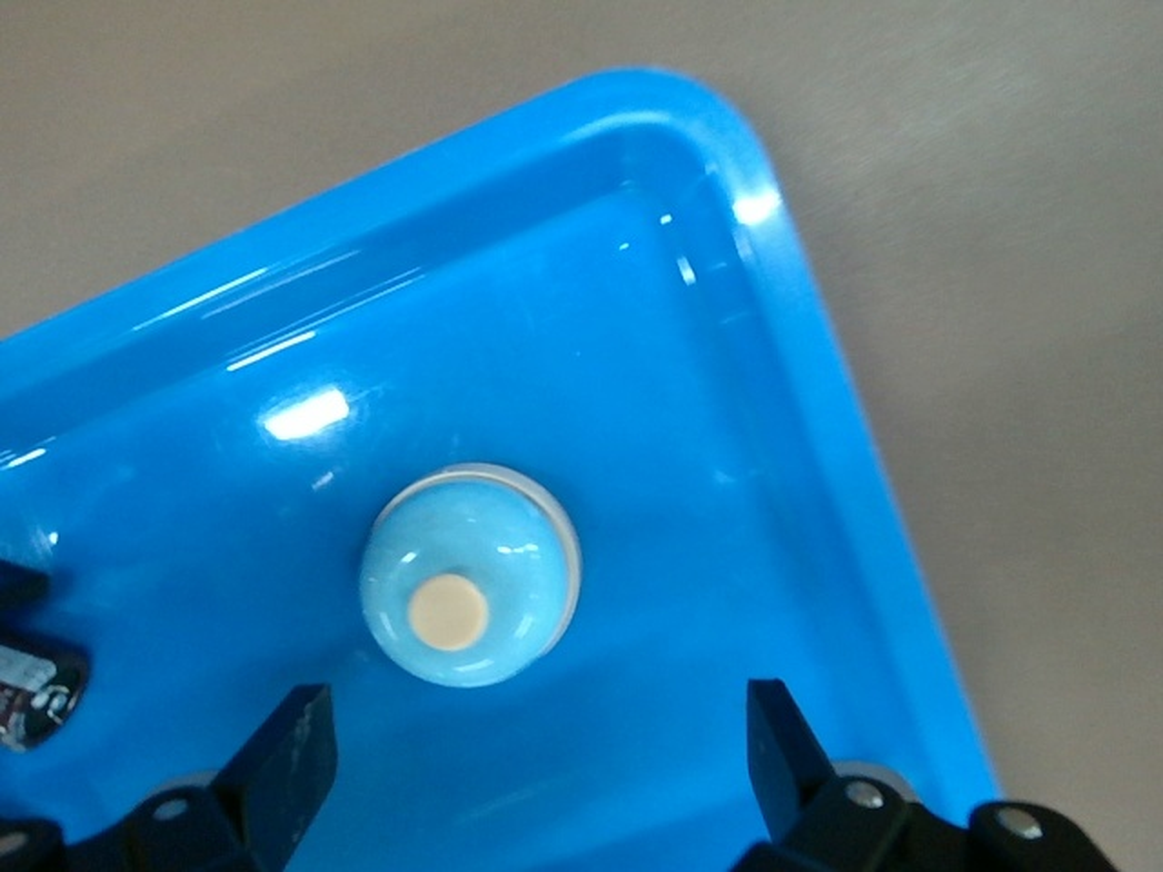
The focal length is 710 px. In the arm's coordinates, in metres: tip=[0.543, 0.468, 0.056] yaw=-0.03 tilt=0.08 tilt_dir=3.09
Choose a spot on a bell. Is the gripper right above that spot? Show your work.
Bell: at (467, 574)
Spot straight below the gripper: (555, 636)
Offset right in the image ≈ -0.021 m
Offset up in the image ≈ 0.022 m
Image right, in the arm's axes = (cos(yaw), sin(yaw)) = (cos(-0.03), sin(-0.03)) = (1.000, -0.030)
Image up, in the arm's axes = (-sin(yaw), cos(yaw)) = (0.030, 1.000)
Move = offset right × image right + offset up × image up = -0.021 × (1.000, -0.030) + 0.022 × (0.030, 1.000) = (-0.020, 0.023) m
Goal = tip + move = (0.543, 0.468) + (-0.020, 0.023) = (0.523, 0.491) m
Distance to move = √((-0.020)² + 0.023²) = 0.030 m
Lined up (within 0.02 m)? 0.030 ≥ 0.02, so no
